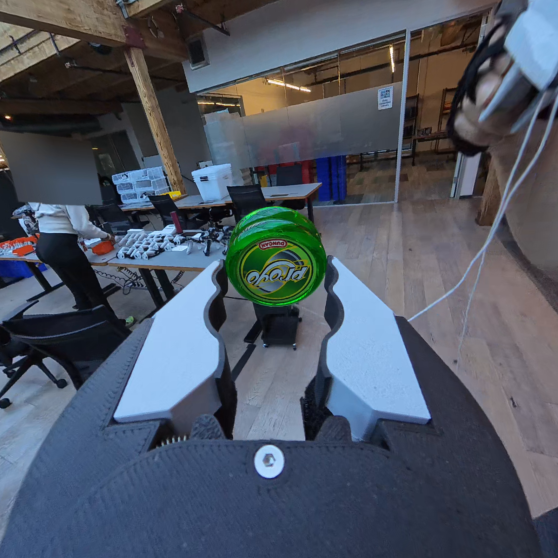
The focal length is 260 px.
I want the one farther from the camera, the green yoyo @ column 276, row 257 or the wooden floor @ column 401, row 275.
Comparing how far the green yoyo @ column 276, row 257 and the wooden floor @ column 401, row 275 are from the camera, the farther is the wooden floor.

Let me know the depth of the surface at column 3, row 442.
The camera is separated from the surface at column 3, row 442 by 1.6 metres.

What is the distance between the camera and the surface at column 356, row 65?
The distance between the camera and the surface at column 356, row 65 comes out to 4.1 metres.

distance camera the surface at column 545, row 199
The camera sees the surface at column 545, row 199 at a depth of 0.3 metres.

